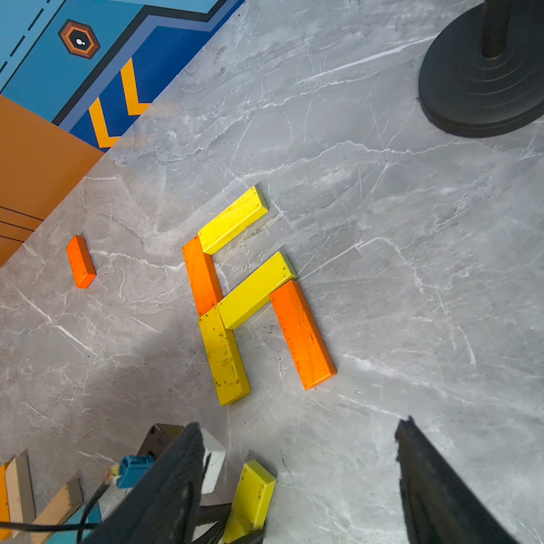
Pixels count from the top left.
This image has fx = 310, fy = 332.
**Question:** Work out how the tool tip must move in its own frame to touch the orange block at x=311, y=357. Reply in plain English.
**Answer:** You'd move 8 mm right, 98 mm down and 142 mm forward.

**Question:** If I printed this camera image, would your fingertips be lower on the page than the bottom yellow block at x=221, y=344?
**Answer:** Yes.

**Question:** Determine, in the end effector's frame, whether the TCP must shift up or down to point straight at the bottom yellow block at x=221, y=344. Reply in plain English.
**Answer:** Shift down.

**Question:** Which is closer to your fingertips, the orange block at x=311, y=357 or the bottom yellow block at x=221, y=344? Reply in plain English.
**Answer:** The orange block sits closer.

